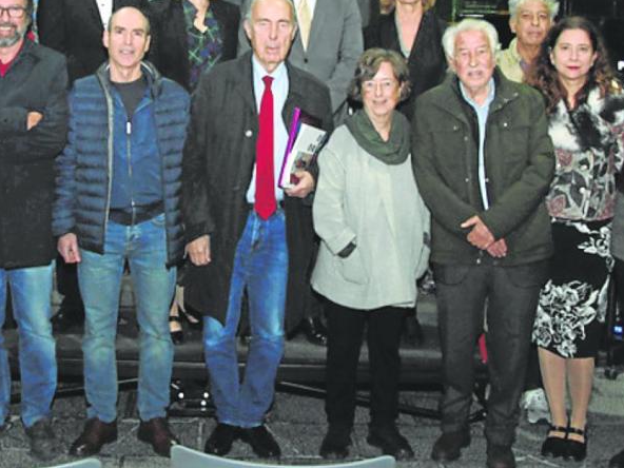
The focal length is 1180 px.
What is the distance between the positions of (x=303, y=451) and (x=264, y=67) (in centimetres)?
164

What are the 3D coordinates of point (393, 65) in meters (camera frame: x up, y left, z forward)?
(0.65, -0.31, 4.62)

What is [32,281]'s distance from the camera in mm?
4559

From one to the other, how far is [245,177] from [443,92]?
853mm

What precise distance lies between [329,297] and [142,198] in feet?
2.75

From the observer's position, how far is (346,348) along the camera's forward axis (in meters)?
4.81

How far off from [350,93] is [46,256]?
136 centimetres

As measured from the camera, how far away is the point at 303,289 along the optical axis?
15.8 ft

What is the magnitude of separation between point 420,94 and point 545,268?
3.49 ft

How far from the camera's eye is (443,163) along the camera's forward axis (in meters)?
4.70

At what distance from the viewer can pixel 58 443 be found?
4904 mm

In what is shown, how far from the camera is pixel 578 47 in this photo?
4.80 m

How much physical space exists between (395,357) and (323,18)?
1.58m

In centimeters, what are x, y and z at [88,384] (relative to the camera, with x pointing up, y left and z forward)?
(-61, 90, 473)

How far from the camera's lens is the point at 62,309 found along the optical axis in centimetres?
573

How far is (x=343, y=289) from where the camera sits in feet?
15.4

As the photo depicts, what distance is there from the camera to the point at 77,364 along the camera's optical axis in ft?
17.4

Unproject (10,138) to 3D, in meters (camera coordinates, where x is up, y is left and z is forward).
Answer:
(0.36, 1.15, 4.41)
